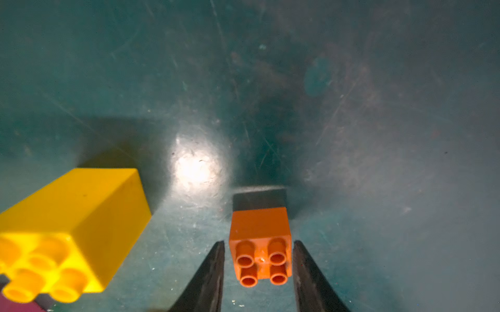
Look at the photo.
Prompt: Figure out whether the yellow end brick located at [70, 232] or the orange square brick located at [259, 235] is nearer the camera.
1) the orange square brick
2) the yellow end brick
Response: 2)

Prompt: How wide must the gripper open to fit around the orange square brick located at [259, 235]?
1) 0.108 meters
2) 0.029 meters
3) 0.056 meters
4) 0.206 meters
Response: 2)

Prompt: What distance is there between the yellow end brick located at [70, 232] and the orange square brick located at [259, 235]?
1) 0.045 meters
2) 0.028 meters
3) 0.070 meters
Response: 3)

